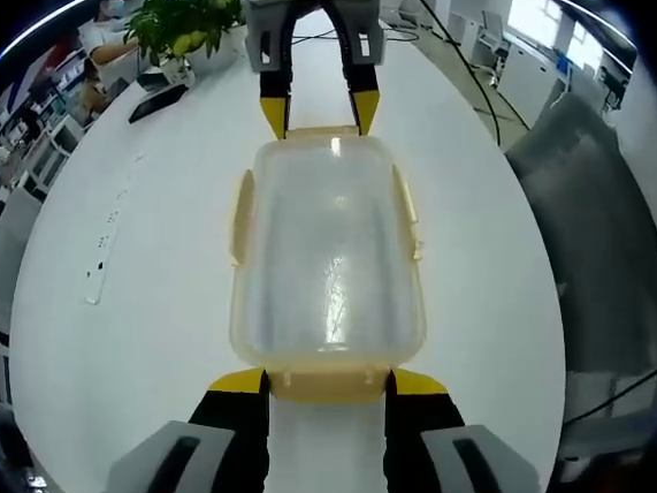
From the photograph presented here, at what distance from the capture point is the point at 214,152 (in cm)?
29.7

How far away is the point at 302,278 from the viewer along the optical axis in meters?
0.189

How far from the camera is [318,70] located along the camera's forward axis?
0.406 meters

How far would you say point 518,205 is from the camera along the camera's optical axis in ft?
0.791

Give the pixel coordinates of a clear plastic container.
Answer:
[330,250]

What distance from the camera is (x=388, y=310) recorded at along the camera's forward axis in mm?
177

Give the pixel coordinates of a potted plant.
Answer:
[189,20]

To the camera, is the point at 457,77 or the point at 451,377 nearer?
the point at 451,377

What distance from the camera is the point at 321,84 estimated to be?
37.1cm

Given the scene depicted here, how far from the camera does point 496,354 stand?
168 millimetres

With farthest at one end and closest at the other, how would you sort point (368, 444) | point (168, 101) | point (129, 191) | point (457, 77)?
1. point (457, 77)
2. point (168, 101)
3. point (129, 191)
4. point (368, 444)

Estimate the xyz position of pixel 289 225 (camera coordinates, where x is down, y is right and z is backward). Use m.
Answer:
(-0.018, -0.033, -0.204)

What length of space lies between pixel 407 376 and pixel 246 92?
1.608 ft

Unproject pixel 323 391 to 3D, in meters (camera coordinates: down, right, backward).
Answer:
(0.068, -0.002, -0.100)

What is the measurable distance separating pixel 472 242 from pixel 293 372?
21.2 cm

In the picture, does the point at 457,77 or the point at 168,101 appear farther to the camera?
the point at 457,77

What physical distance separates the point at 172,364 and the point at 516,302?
344 mm

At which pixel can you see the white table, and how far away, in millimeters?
[137,273], 219 millimeters

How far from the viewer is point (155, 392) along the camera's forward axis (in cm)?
16.1

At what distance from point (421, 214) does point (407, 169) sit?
64 mm
